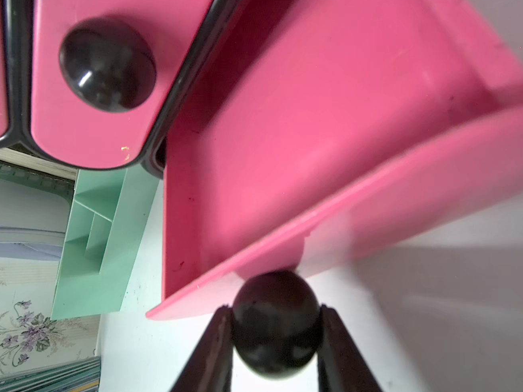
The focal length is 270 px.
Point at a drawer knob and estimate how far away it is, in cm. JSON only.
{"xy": [106, 56], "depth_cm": 8.9}
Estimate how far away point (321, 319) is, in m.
0.086
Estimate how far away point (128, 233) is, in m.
0.387
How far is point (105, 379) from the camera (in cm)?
43.6
